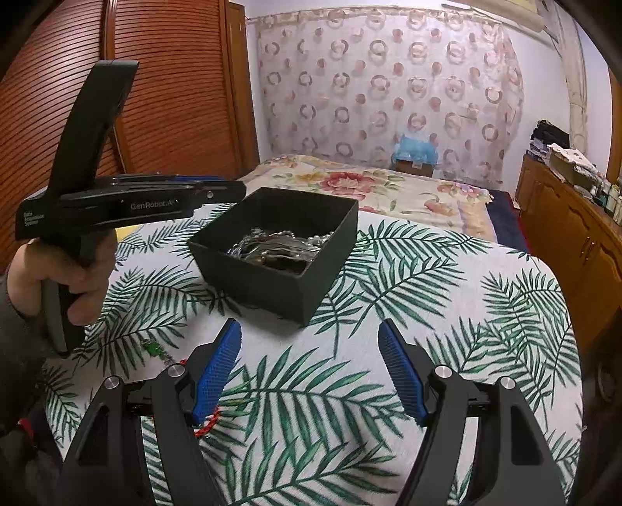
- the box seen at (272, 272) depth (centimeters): 16.8
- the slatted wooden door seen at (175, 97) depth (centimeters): 76.1
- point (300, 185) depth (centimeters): 114.8
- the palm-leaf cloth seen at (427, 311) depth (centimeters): 19.3
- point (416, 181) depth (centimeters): 114.0
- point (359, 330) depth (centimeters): 18.8
